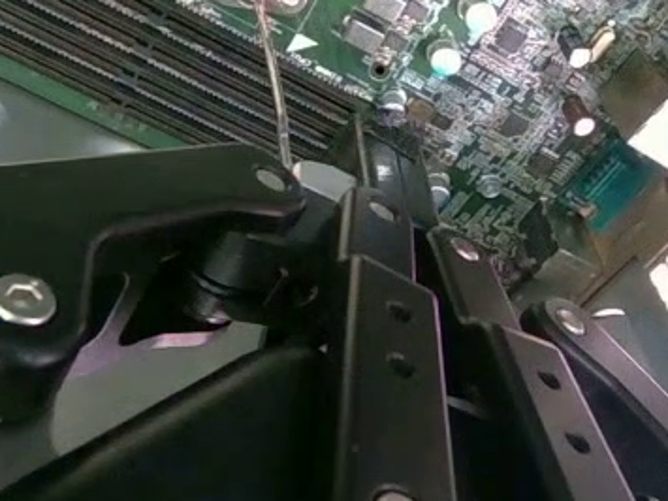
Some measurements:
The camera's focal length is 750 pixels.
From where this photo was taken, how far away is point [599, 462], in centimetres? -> 8.4
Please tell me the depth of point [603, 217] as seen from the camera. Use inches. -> 9.0
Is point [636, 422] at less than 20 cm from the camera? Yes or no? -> Yes.
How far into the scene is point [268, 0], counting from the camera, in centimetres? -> 19.6
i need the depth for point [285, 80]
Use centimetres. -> 20.9
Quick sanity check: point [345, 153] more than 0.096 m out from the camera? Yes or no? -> Yes.
